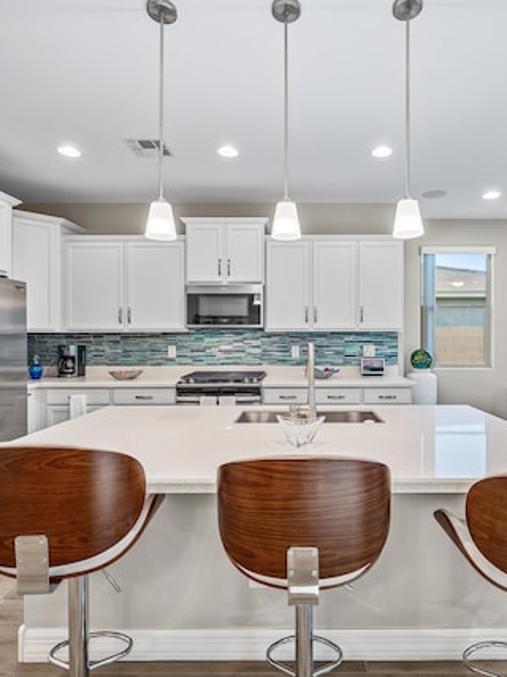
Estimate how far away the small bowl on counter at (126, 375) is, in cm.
470.5
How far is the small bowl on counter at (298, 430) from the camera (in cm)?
190.4
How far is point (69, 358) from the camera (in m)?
4.883
